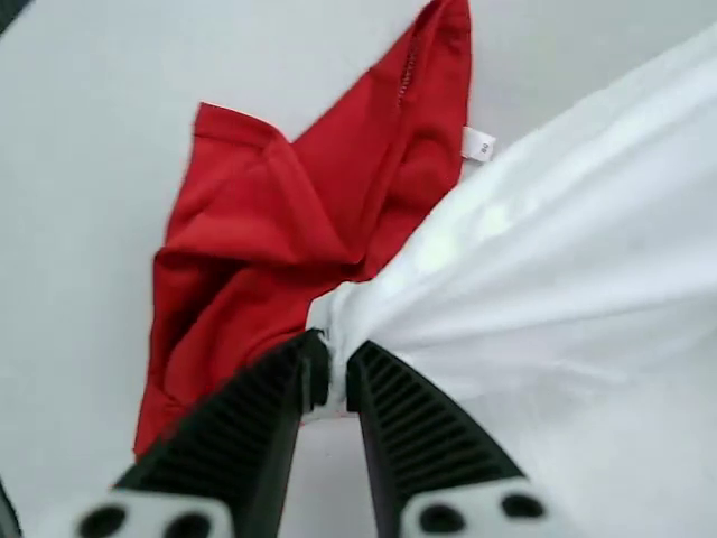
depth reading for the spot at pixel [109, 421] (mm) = 378
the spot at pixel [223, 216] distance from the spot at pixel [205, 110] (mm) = 69
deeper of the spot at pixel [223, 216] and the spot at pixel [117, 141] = spot at pixel [117, 141]
